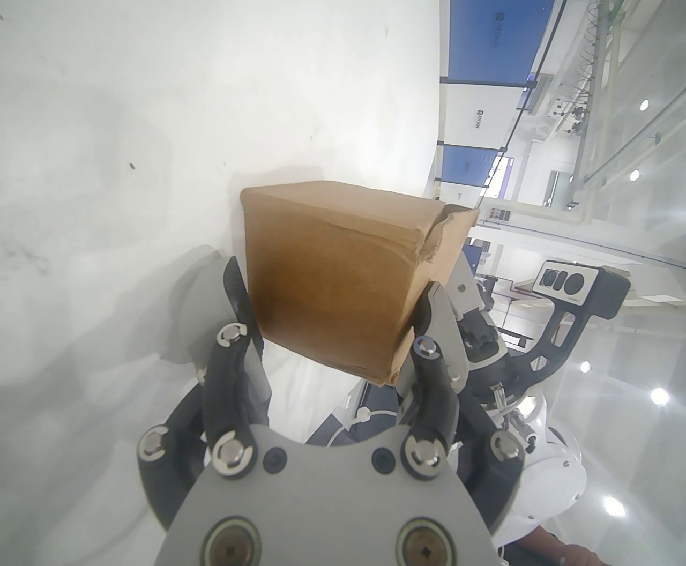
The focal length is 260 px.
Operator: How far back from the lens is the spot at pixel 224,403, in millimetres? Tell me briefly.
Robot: From where the picture was taken, the spot at pixel 224,403 is about 70mm away.
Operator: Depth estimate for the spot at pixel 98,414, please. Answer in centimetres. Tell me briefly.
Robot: The spot at pixel 98,414 lies at roughly 8.1cm from the camera.
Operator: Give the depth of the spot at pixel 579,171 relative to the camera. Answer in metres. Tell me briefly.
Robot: The camera sees the spot at pixel 579,171 at a depth of 4.476m.
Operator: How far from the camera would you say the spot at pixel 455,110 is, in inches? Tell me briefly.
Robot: From the viewpoint of this photo, the spot at pixel 455,110 is 132.5in away.
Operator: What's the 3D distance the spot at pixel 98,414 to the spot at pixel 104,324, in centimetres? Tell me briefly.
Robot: The estimated distance from the spot at pixel 104,324 to the spot at pixel 98,414 is 3.3cm.
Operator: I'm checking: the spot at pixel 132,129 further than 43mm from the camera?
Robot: Yes.
